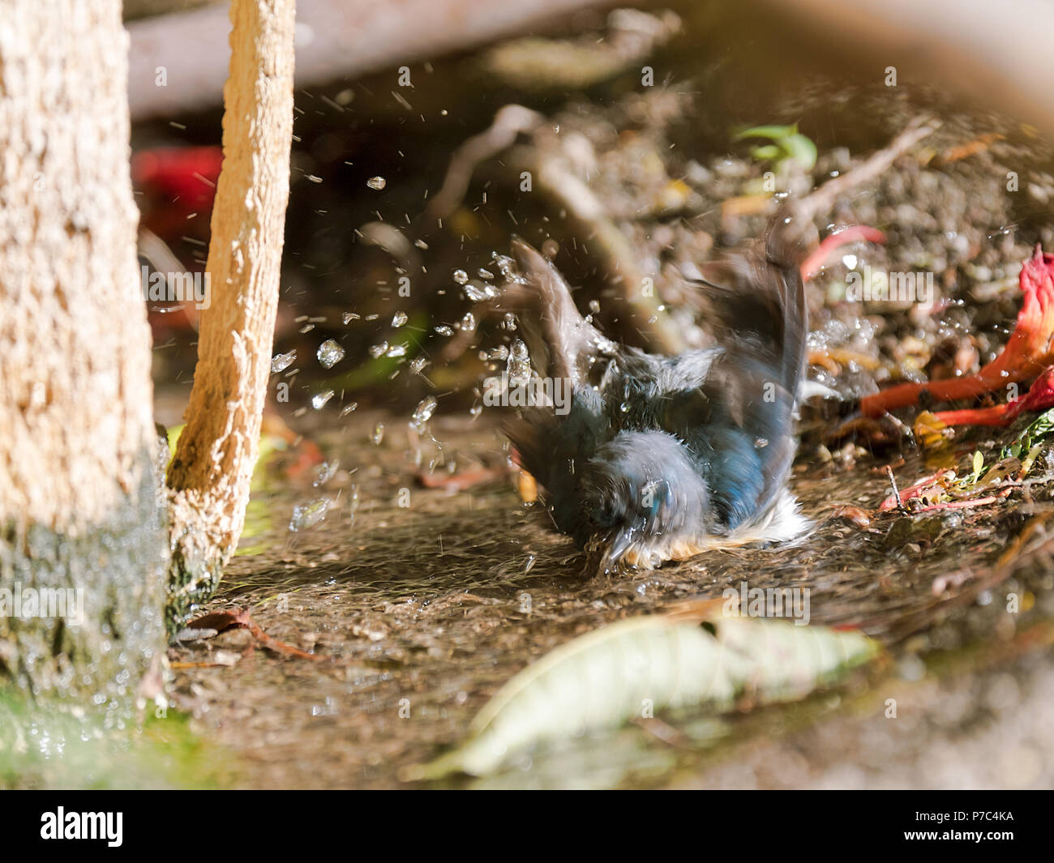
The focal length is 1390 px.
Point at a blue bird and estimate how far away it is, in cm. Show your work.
Location: (670, 414)
Edges: (566, 531), (812, 228)
Size in the image = √((812 − 566)² + (531 − 228)²) = 390 px
Actual size ≈ 9.9 cm
Depth = focal length × actual size ÷ size in the image = 1390 × 9.9 ÷ 390 = 35.3 cm
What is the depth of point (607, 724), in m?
0.272
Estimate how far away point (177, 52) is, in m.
0.513
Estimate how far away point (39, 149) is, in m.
0.266
